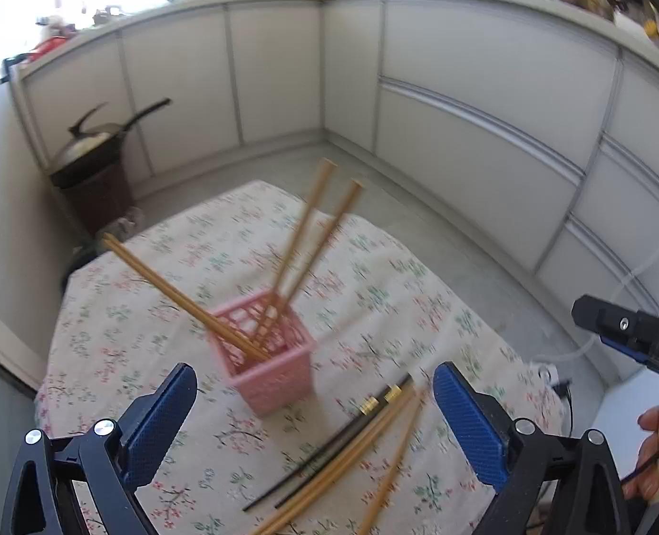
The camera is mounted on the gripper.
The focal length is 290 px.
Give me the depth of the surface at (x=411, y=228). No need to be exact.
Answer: Around 36 inches
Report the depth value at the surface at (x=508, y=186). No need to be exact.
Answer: Around 25 inches
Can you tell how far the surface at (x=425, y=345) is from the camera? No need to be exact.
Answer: Around 13 inches
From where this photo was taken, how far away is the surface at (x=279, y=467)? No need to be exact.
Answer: Around 9 inches
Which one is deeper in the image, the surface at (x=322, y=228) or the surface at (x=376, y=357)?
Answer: The surface at (x=322, y=228)
